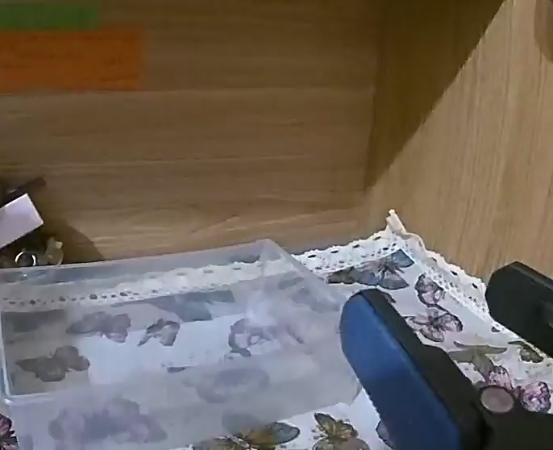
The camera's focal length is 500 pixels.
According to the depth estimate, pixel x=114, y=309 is 17.9 inches from the camera.
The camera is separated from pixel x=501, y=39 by 17.7 inches.
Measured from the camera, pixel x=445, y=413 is 3.1 inches away.
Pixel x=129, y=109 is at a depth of 19.5 inches.
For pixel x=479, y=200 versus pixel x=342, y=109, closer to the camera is pixel x=479, y=200.
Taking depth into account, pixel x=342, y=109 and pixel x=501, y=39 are 9.4 inches apart.
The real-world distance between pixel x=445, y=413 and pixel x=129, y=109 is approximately 19.0 inches.
